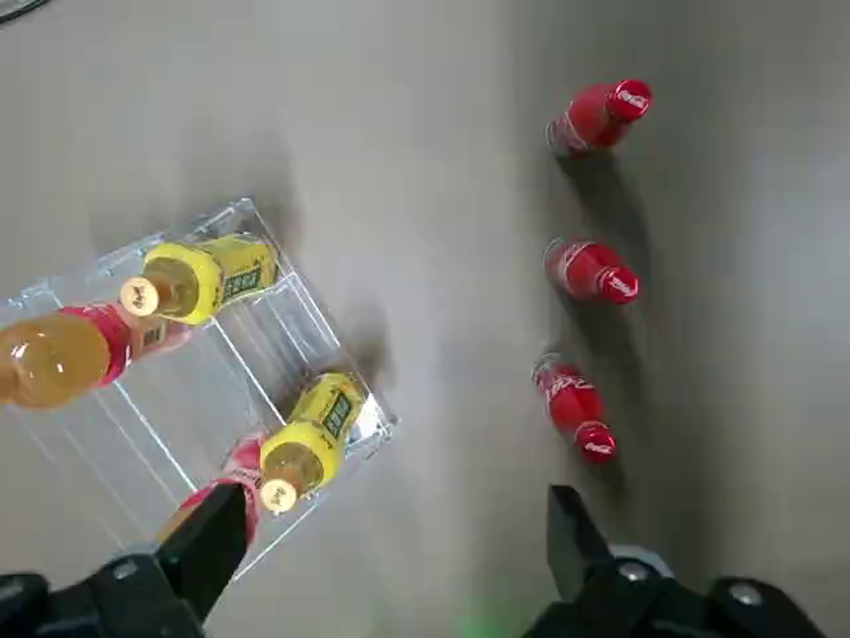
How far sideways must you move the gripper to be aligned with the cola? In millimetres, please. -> right: 141
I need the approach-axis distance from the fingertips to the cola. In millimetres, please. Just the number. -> 287
